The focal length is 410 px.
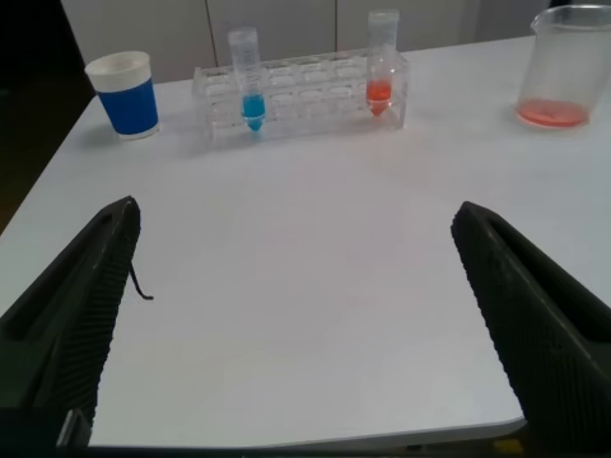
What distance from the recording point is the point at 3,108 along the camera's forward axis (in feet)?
8.42

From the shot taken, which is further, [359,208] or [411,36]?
[411,36]

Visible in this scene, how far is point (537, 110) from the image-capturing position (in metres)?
0.48

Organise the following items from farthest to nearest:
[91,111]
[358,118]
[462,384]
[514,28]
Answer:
1. [514,28]
2. [91,111]
3. [358,118]
4. [462,384]

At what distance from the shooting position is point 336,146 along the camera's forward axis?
0.47m

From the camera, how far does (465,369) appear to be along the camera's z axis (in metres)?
0.27

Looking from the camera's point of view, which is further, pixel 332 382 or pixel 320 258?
pixel 320 258

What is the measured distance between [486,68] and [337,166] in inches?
12.59

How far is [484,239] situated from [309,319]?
8.07 inches

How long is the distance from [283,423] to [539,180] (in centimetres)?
32.5

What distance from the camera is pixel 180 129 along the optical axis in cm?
52.3

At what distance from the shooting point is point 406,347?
0.916ft

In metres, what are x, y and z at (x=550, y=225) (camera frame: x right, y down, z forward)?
(0.199, -0.003, 0.361)

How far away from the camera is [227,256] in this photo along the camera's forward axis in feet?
1.13

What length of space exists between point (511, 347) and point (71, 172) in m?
0.50

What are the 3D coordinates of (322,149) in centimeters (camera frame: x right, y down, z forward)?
(1.8, -8.9, 46.8)

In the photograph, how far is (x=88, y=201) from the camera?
41.5cm

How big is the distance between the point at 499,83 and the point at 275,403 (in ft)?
1.69

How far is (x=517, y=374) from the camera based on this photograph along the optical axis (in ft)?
0.30

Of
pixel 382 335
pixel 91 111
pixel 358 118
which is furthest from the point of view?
pixel 91 111

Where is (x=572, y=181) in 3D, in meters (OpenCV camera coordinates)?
(0.242, -0.044, 0.405)

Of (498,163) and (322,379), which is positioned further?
(498,163)

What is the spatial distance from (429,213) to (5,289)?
376 millimetres
